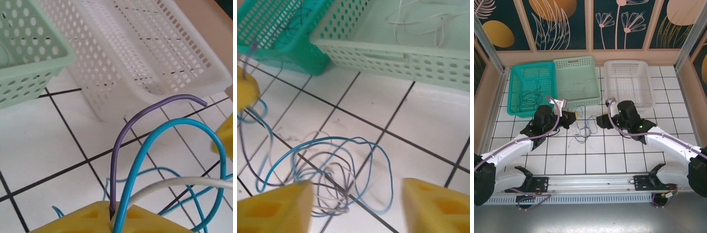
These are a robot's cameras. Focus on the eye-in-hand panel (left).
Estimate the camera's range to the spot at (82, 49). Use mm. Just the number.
326
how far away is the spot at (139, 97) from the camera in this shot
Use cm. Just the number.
26.3
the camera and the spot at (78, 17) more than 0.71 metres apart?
No.
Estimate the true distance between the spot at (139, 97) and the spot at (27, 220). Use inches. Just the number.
6.2
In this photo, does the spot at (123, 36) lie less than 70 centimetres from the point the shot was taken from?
Yes.
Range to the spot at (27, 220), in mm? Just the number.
234
